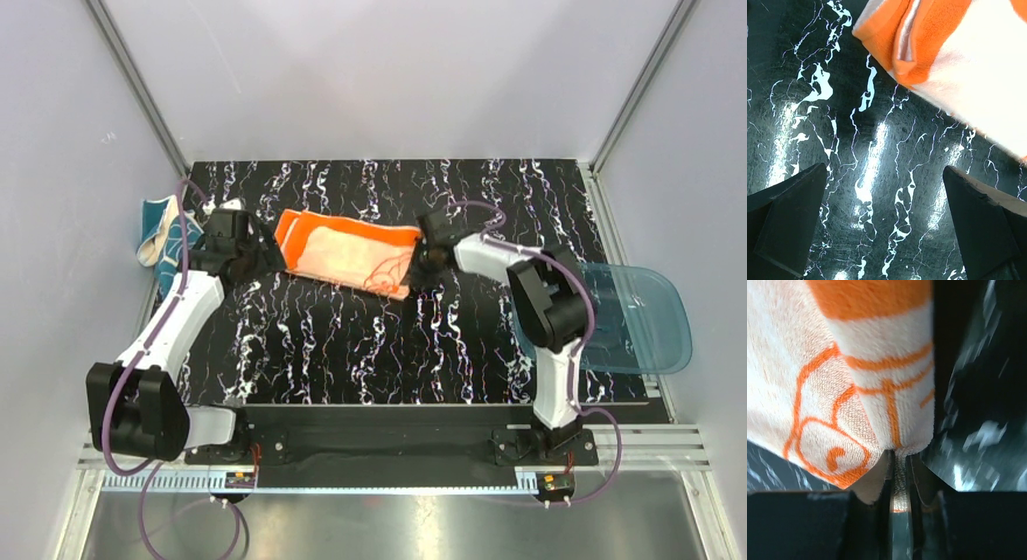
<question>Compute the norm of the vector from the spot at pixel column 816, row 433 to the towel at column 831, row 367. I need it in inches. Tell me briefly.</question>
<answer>Approximately 2.1 inches.</answer>
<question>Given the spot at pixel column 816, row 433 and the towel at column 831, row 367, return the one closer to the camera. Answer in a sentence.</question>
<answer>The towel at column 831, row 367 sits closer.</answer>
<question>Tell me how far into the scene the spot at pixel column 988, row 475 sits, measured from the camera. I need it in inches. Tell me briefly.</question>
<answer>Estimated at 5.2 inches.</answer>
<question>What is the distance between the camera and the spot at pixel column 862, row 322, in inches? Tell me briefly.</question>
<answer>3.7 inches, roughly.</answer>
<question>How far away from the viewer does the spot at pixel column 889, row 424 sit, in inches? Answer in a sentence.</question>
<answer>It's 4.7 inches away.</answer>
